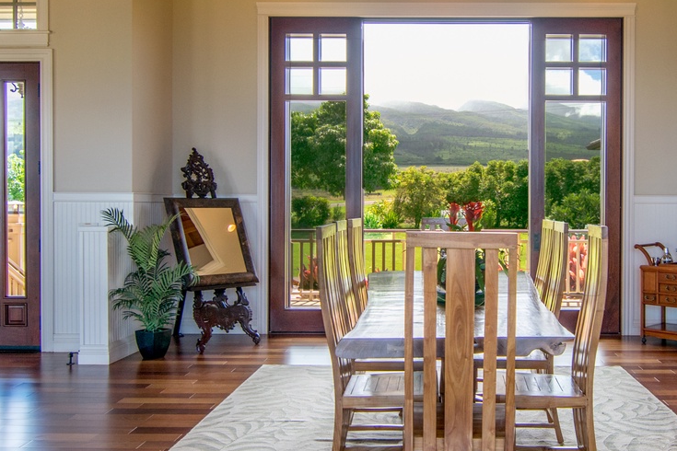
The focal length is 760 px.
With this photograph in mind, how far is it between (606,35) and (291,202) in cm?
303

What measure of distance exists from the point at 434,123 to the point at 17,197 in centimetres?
686

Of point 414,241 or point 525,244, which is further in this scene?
point 525,244

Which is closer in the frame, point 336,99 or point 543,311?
point 543,311

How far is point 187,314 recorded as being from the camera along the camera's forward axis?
6.57 m

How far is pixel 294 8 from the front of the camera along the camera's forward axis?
6407mm

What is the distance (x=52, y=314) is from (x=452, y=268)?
439cm

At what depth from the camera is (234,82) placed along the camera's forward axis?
21.3 feet

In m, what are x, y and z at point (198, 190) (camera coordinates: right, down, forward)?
(-1.09, -0.29, 6.30)

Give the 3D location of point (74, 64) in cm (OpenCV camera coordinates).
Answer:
(-185, -116, 568)

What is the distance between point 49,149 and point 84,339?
1.38 m

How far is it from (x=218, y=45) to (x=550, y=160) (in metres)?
2.95

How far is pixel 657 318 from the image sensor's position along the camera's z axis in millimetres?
6079

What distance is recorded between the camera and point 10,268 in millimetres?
5865

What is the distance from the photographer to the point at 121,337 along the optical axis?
228 inches

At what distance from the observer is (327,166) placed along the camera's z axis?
643 cm

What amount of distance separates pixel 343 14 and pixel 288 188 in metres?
1.53

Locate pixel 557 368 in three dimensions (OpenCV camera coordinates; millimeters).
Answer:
(1207, 784, 4039)

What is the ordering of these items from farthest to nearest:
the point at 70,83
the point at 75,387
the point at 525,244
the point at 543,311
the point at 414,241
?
the point at 525,244 > the point at 70,83 > the point at 75,387 > the point at 543,311 > the point at 414,241

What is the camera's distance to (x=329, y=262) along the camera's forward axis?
2.87m

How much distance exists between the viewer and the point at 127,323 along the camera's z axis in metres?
5.92

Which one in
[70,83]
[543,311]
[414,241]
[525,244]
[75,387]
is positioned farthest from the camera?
[525,244]
